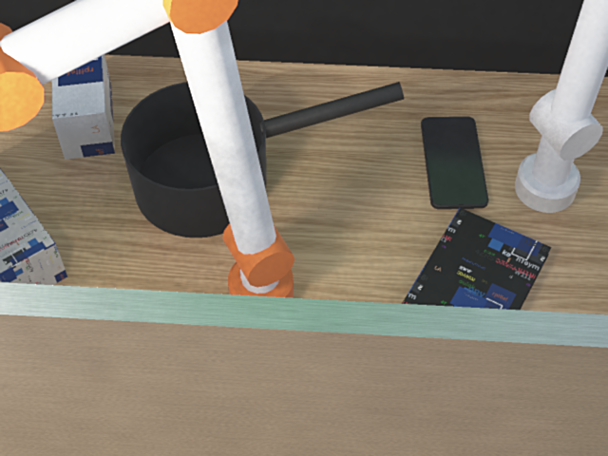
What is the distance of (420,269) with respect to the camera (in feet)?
3.781

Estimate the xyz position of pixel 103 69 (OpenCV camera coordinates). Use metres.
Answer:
(-0.253, -0.199, 1.235)

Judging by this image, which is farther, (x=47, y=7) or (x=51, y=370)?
(x=47, y=7)

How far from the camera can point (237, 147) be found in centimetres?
87.8

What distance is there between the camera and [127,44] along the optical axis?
179.9 cm

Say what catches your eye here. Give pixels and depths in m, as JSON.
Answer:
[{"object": "box", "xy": [85, 110], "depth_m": 1.194}, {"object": "pot", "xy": [185, 159], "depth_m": 1.246}]

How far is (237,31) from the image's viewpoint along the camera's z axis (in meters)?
1.757

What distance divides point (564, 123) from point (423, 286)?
0.240 m

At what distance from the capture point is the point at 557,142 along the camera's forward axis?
1.098 m

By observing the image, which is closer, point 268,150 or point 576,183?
point 576,183

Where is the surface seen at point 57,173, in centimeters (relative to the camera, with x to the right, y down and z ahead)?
(-31.0, -6.9, 123.8)

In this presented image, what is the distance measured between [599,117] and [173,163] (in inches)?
22.04

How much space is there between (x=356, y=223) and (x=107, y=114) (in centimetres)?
33.8

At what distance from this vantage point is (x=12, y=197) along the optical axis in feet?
3.699

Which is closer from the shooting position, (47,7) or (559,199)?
(559,199)

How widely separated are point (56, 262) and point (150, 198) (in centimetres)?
12.9

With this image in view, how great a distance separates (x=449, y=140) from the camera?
1.258 m

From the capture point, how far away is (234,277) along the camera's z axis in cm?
110.4
